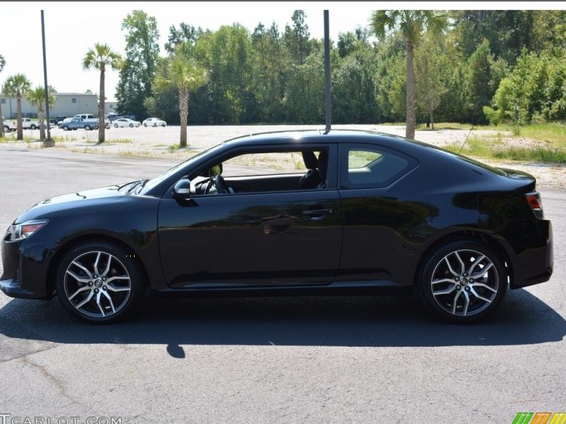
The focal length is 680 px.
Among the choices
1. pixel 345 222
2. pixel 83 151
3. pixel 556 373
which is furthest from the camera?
pixel 83 151

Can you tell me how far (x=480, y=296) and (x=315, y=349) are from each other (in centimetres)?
150

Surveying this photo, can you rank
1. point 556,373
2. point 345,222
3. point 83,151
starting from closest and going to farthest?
point 556,373, point 345,222, point 83,151

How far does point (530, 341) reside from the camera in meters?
5.22

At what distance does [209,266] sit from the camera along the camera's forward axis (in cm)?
560

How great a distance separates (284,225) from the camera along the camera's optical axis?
5550 millimetres

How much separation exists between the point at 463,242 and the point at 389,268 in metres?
0.64

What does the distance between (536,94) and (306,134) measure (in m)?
50.6

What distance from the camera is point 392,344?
5199 mm

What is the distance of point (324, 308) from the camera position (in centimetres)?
622

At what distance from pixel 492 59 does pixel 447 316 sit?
73031mm

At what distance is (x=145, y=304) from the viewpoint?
6443mm

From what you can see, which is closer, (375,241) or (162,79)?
(375,241)

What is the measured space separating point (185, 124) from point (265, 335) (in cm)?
3849

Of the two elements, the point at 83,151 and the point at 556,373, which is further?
the point at 83,151

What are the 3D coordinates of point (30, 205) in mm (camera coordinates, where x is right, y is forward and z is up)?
(-5002, 13393, 130)

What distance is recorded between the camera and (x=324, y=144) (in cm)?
576

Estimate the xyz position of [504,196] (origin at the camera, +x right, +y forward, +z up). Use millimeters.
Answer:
(1837, 5620, 132)

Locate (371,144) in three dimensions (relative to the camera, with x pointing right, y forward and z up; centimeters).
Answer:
(75, 576, 58)

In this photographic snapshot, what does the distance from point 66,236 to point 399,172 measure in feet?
9.30

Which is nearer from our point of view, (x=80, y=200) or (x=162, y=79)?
(x=80, y=200)

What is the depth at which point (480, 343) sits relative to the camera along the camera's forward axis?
17.1ft

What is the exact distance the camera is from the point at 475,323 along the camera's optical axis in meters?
5.64
